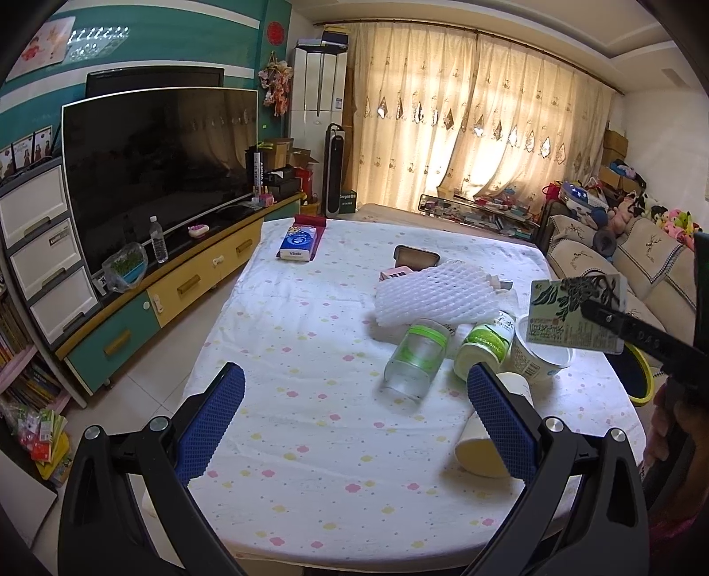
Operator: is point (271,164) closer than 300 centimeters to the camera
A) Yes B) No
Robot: A
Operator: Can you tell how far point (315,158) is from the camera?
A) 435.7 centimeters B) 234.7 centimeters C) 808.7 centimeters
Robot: B
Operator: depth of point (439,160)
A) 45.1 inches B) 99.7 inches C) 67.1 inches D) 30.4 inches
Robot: B
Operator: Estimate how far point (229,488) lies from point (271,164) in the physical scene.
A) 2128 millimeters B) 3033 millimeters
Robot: A
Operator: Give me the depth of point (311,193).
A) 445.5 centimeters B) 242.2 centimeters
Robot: B
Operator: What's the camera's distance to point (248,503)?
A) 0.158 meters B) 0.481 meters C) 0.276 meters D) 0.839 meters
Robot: A
